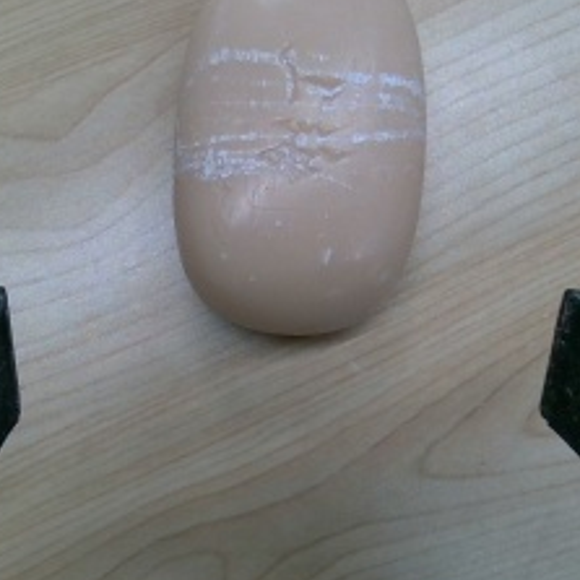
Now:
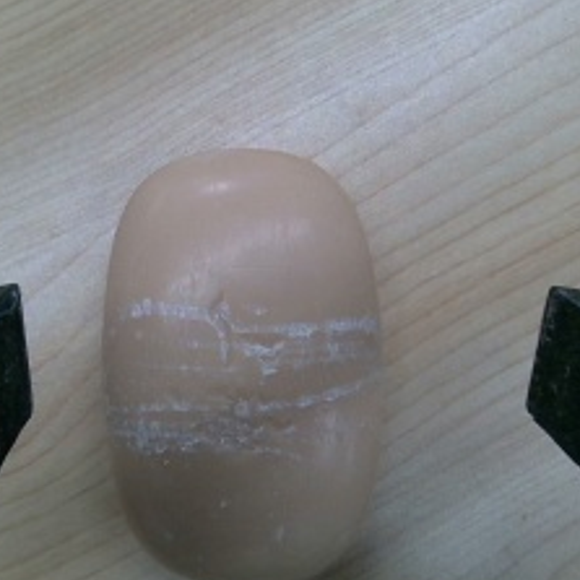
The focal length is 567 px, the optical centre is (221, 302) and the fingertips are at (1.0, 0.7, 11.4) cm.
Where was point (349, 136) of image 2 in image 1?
out of view
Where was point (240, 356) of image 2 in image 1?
[303, 94]
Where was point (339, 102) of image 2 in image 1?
out of view
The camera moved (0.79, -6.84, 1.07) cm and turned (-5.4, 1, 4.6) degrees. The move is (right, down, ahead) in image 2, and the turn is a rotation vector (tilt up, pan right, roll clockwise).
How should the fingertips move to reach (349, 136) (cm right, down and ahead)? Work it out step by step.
In image 1: out of view, so can't triangulate
Depth ≈ 13.4 cm
Right of the camera = (x − centre x) × depth / focal length = (349 − 221) × 13.4 / 567 = 3.0 cm
Down from the camera = (y − centre y) × depth / focal length = (136 − 302) × 13.4 / 567 = -3.9 cm
Offset = (right, down, depth) − fingertips = (3.0, -3.9, 13.4) − (1.0, 0.7, 11.4) = (2.0, -4.6, 2.0) cm
Between the fingers? no
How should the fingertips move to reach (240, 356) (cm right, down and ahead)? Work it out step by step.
In image 1: (303, 94)
Lens distortion: small
With the camera's turn undone = (303, 94) rotated by (5.4, -1, -4.6) degrees = (276, 26)
Shift in y = 26 − 356 = -330 px
Pixels from centre = 26 − 302 = -276 px
Depth = (focal length × move down − pixels from centre × move ahead) / shift = (567 × (-6.84) − (-276) × 1.07) / (-330) = (-3878.28 − (-295.32)) / (-330) = -3582.96 / (-330) = 10.9 cm
Right of the camera = (x − centre x) × depth / focal length = (240 − 221) × 10.9 / 567 = 0.4 cm
Down from the camera = (y − centre y) × depth / focal length = (356 − 302) × 10.9 / 567 = 1.0 cm
Offset = (right, down, depth) − fingertips = (0.4, 1.0, 10.9) − (1.0, 0.7, 11.4) = (-0.6, 0.3, -0.5) cm
Between the fingers? yes
